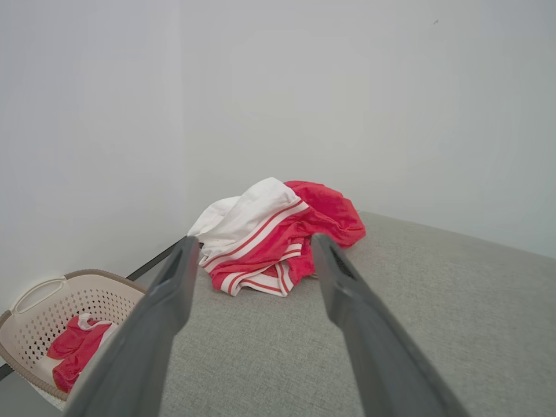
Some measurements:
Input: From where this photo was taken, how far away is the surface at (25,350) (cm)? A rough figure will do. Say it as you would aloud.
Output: Forty-nine centimetres.
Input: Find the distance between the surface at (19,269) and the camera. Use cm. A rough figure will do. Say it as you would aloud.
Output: Forty-nine centimetres.
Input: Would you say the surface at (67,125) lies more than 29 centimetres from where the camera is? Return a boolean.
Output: True
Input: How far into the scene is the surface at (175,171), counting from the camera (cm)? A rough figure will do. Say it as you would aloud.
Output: Eighty-four centimetres.
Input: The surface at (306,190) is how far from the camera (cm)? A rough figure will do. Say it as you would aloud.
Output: Thirty-seven centimetres.
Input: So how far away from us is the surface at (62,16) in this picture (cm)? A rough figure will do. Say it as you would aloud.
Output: Forty-five centimetres.
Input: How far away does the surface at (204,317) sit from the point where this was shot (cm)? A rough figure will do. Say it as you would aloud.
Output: Thirty centimetres.
